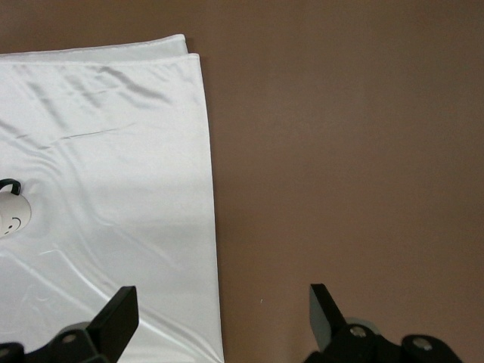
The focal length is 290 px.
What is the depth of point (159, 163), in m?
0.61
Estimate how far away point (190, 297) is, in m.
0.65
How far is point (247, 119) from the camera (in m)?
0.60
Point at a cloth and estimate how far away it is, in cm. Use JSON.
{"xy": [104, 143], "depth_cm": 60.4}
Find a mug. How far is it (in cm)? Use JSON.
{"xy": [16, 212], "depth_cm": 60.3}
